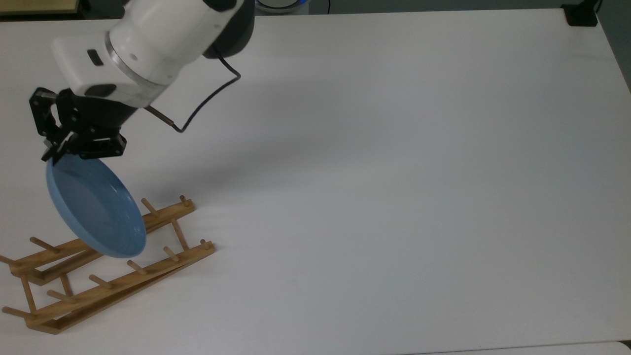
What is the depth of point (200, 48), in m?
0.490
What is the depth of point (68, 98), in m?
0.543
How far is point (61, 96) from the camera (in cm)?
54.3
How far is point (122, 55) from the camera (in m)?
0.480
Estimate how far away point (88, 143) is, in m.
0.614
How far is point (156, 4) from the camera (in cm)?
44.9
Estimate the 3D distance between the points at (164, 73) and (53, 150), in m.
0.220
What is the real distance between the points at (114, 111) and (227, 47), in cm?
16.7
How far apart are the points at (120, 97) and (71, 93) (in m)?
0.077
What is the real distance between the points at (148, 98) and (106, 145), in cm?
12.5
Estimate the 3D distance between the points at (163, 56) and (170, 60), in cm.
0.9
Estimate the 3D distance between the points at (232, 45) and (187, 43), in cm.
12.1
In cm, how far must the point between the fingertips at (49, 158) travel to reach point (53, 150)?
3.1
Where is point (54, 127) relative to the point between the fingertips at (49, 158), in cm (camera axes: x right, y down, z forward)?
2.5, -4.0, -3.0
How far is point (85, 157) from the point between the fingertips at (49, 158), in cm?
6.0
